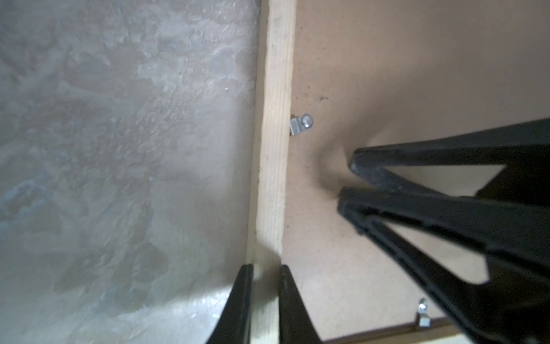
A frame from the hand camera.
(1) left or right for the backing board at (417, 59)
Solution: right
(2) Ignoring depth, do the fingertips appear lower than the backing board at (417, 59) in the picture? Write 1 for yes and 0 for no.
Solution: 1
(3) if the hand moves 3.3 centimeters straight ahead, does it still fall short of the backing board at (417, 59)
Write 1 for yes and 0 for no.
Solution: 1
